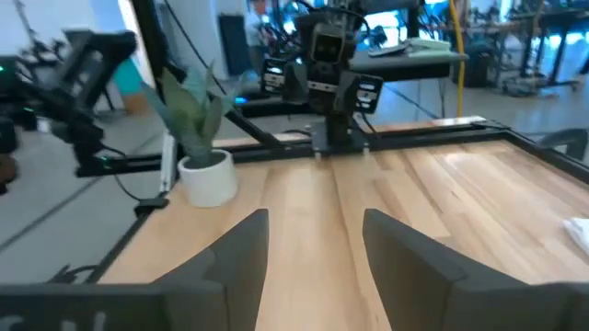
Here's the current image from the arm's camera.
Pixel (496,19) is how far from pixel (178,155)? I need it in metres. 4.575
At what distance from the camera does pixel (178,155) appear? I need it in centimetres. 65.9
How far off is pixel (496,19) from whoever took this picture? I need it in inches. 147.0
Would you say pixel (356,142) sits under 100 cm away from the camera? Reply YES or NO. YES
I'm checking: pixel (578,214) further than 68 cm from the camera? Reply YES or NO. NO
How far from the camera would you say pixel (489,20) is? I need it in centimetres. 380.3
